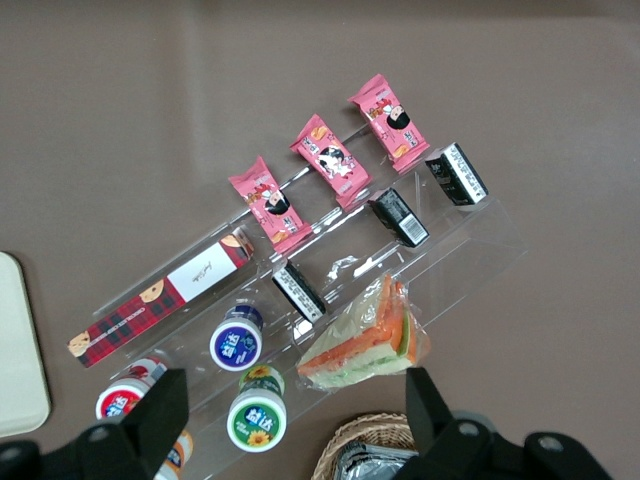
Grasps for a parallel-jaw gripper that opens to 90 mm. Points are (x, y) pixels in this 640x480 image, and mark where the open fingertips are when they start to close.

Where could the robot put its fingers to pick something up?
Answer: [[434, 195], [479, 165]]

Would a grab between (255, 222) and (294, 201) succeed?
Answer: Yes

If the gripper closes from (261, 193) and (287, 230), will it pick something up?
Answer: No

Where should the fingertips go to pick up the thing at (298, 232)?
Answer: [[250, 221], [291, 192]]

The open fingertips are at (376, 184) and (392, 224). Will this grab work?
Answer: No

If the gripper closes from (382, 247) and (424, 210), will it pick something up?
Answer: Yes

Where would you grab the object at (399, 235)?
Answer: [[379, 231], [411, 204]]

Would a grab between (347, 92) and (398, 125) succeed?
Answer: No

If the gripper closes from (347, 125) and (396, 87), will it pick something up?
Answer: Yes

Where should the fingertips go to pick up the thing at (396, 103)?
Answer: [[355, 131], [400, 100]]

